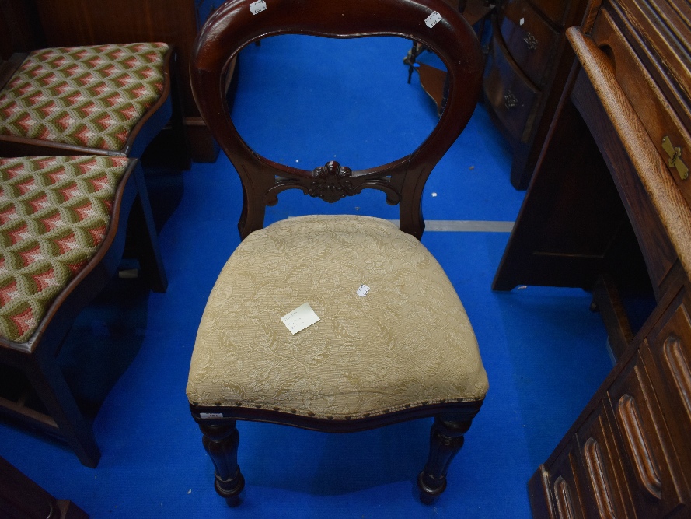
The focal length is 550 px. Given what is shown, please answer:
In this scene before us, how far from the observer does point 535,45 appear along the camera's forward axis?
77.7 inches

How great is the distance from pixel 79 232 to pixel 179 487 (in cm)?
68

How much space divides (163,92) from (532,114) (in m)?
1.32

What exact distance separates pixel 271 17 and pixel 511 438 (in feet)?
3.98

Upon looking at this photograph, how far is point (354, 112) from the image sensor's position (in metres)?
2.63

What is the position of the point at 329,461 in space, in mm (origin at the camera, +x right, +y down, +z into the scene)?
(-43, 530, 1436)

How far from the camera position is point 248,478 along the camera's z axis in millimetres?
1401

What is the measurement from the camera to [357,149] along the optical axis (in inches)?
95.2

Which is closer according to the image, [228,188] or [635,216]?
[635,216]

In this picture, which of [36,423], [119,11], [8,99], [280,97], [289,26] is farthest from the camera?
[280,97]

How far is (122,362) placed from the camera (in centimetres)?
161

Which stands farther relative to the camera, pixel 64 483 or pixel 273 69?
pixel 273 69

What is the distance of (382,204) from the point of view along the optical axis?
7.10 feet

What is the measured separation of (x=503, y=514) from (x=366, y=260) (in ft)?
2.44

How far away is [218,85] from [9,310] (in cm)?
60

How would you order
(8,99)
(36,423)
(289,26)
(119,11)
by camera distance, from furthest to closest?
(119,11)
(8,99)
(36,423)
(289,26)

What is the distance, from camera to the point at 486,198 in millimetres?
2222

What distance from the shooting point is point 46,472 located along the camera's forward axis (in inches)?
54.8

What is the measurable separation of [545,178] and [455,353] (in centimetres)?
73

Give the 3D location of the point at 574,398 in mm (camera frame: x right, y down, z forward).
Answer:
(669, 404, 1607)

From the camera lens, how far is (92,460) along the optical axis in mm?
1392

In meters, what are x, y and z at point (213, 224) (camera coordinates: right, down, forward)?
(-0.50, -0.13, 2.05)

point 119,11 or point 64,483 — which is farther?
point 119,11
